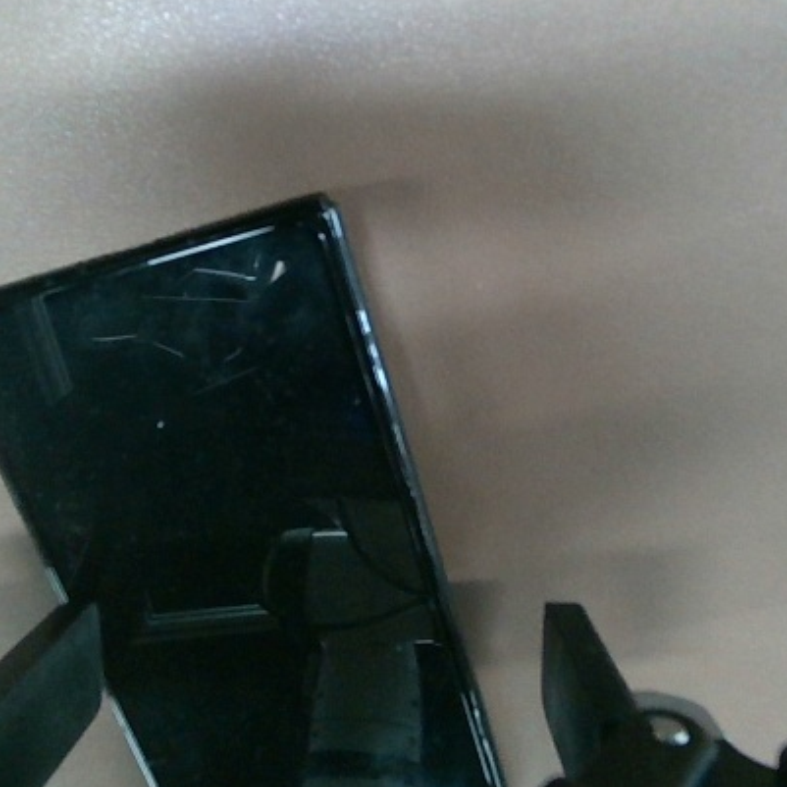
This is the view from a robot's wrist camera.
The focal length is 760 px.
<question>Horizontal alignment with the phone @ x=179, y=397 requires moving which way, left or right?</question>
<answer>Left</answer>
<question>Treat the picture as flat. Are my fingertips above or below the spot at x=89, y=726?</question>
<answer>Above</answer>
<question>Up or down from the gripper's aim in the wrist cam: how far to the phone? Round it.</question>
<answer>Up 5 cm</answer>
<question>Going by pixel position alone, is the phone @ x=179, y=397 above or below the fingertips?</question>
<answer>Above</answer>
